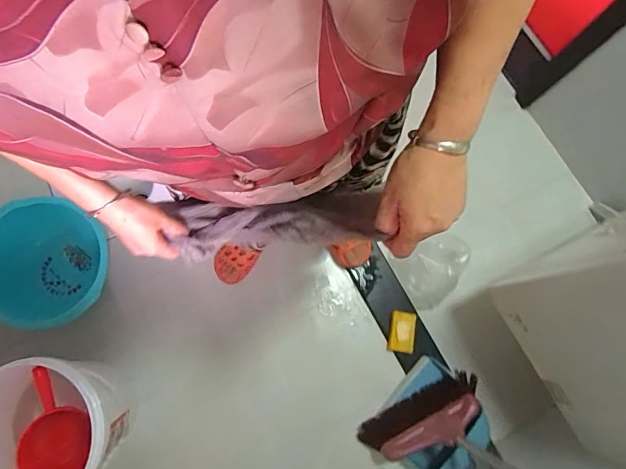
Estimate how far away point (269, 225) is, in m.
0.508
